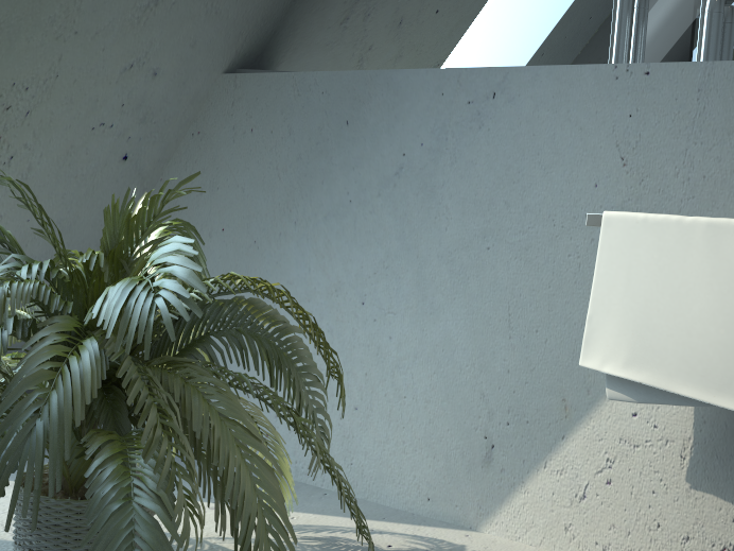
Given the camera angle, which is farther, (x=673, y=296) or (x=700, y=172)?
(x=700, y=172)

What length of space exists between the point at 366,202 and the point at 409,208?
0.47ft

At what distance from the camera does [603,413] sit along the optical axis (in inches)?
91.8

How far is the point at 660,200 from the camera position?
2237 mm

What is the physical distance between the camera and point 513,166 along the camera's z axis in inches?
95.8

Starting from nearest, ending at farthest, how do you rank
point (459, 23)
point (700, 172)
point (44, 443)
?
point (44, 443), point (700, 172), point (459, 23)

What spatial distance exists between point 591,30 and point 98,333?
1.52 meters

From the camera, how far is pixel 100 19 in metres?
2.46

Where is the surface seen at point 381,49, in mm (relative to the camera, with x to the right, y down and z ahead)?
(42, -666, 2773)

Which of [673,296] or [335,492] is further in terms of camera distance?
[335,492]

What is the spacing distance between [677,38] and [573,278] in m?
0.64

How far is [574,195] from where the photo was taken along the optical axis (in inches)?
92.5

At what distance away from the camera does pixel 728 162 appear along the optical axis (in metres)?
2.15

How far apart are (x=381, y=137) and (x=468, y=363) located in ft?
2.21

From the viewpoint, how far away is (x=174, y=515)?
1393 millimetres

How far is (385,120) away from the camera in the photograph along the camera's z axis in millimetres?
2634

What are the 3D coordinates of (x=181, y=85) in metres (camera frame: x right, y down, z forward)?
(-0.57, -0.58, 2.86)

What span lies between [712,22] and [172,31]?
4.72 feet

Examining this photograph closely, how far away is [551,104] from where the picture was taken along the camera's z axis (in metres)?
2.37

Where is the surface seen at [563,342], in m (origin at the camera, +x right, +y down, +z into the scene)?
(0.49, 0.17, 2.38)

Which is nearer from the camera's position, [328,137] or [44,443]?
[44,443]

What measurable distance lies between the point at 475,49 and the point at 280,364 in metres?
1.16

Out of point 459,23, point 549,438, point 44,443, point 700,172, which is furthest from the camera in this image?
point 459,23
